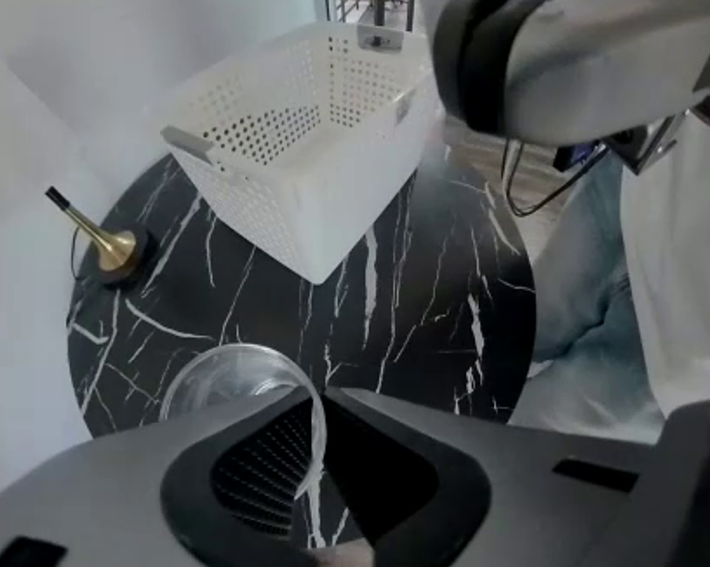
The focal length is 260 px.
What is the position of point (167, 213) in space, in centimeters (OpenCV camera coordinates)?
(-34.9, -12.9, 40.4)

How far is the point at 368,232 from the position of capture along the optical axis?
1.290 feet

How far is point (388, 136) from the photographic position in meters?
0.252

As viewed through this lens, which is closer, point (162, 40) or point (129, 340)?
point (129, 340)

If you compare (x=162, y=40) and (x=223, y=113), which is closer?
(x=223, y=113)

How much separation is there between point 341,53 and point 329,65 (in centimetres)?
3.7

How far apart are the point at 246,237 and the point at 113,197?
1.233 feet

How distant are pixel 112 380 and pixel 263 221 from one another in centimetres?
34.6

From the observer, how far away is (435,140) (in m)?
0.482

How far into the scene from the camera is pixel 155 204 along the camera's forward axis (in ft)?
1.354

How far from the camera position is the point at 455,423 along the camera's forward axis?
7.8 centimetres

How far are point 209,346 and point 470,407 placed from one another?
1.122 feet

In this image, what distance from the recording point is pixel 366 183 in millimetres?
283

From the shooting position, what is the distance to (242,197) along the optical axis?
23.6 cm

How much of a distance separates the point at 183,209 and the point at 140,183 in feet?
0.597

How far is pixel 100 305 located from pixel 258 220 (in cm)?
35.8

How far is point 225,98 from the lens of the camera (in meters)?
0.283

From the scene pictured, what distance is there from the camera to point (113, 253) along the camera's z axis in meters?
0.329

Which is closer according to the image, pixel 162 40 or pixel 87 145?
pixel 87 145

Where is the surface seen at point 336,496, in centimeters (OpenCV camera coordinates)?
(-1.3, 24.8, 26.4)

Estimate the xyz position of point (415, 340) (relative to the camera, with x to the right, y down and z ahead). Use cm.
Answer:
(7.6, 7.2, 33.4)
